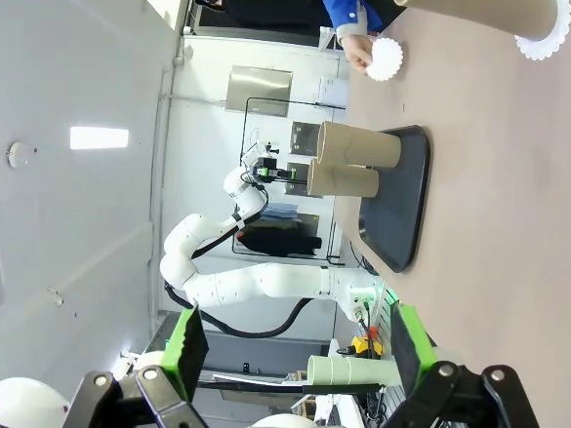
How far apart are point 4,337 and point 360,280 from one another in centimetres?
200.5

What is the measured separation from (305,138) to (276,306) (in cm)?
220.6

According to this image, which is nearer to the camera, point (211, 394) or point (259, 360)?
point (211, 394)

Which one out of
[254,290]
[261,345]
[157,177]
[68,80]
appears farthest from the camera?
[261,345]

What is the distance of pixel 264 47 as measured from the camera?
4156 mm

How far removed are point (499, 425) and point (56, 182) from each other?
8.579ft

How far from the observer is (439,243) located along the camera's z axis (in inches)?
19.03

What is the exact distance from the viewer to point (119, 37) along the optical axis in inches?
101.17

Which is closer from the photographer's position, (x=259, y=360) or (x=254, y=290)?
(x=254, y=290)

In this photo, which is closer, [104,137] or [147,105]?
[104,137]

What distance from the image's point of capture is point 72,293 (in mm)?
2395

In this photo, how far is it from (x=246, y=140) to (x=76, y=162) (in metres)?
2.312

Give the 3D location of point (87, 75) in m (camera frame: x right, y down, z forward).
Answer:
(-1.489, -1.037, 2.232)

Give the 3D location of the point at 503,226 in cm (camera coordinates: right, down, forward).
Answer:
(23.8, 1.4, 33.8)

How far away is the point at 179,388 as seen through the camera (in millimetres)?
105

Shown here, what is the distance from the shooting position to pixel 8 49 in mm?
1318

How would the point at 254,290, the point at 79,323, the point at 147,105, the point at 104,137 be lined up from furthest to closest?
the point at 147,105 > the point at 104,137 > the point at 79,323 > the point at 254,290

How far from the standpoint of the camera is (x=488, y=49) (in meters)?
0.364

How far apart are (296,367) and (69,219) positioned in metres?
3.961

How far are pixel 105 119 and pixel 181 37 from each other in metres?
2.012

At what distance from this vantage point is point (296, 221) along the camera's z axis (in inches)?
171.92

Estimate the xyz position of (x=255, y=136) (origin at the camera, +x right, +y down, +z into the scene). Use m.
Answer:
(-0.376, -0.952, 4.301)

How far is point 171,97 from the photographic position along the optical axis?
4.190m
